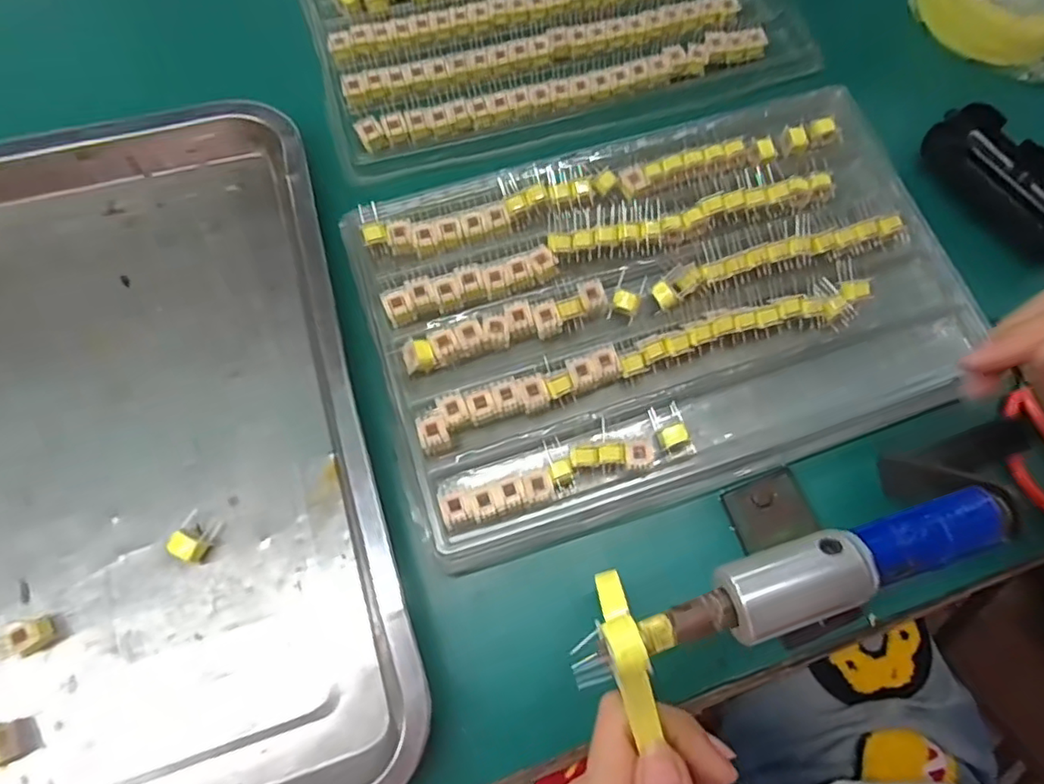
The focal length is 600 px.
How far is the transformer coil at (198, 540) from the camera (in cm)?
29.4
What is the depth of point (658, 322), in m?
0.325
